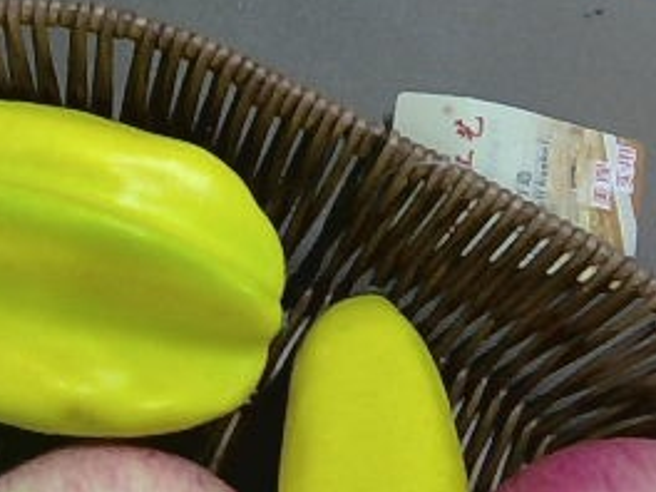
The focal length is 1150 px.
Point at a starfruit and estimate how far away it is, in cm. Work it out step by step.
Location: (65, 272)
Edge pixels: (3, 420), (85, 113)
Apparent size = sqrt((85 - 3)**2 + (420 - 113)**2) = 318 px
Actual size ~ 6.9 cm
Distance = focal length * actual size / apparent size = 1150 * 6.9 / 318 = 25.0 cm
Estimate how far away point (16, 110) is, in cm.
25.4
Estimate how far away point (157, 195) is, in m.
0.240
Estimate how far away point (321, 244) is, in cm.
28.7
